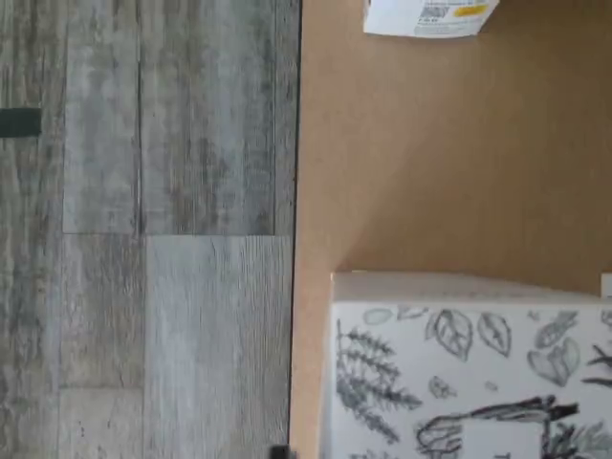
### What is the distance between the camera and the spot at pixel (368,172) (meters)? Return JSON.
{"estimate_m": 0.294}

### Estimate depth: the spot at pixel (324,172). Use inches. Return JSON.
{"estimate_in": 11.6}

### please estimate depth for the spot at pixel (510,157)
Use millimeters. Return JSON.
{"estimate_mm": 293}

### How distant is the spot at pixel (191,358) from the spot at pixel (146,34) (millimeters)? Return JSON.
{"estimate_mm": 209}

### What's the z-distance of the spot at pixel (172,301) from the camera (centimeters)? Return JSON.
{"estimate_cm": 36.8}

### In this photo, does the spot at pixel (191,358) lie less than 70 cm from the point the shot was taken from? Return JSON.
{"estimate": true}

